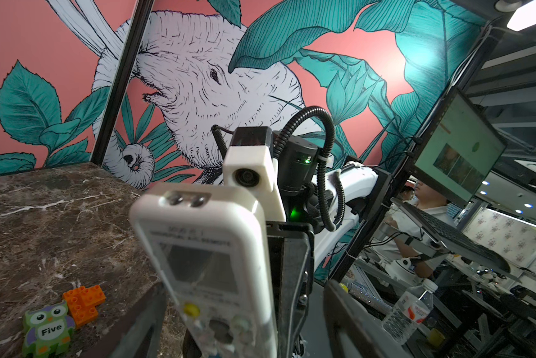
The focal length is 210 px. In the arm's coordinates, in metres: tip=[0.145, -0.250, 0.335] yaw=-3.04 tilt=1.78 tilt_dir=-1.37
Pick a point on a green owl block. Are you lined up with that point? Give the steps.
Green owl block: pixel (49, 327)
Spot straight below the gripper: (218, 338)
Offset right in the image ≈ -0.165 m
Offset up in the image ≈ 0.172 m
Image right, in the arm's axes = (cos(yaw), sin(yaw)) = (cos(-3.04), sin(-3.04)) = (-0.995, -0.101)
Image up, in the arm's axes = (-sin(yaw), cos(yaw)) = (0.101, -0.995)
Move = offset right · image right + offset up · image up = -0.165 · (-0.995, -0.101) + 0.172 · (0.101, -0.995) = (0.182, -0.154) m
Goal = tip + move = (0.145, -0.250) + (0.182, -0.154) = (0.327, -0.404) m
Length of the move = √(0.182² + (-0.154)²) = 0.238 m
Lined up (within 0.02 m)? 0.238 ≥ 0.02, so no
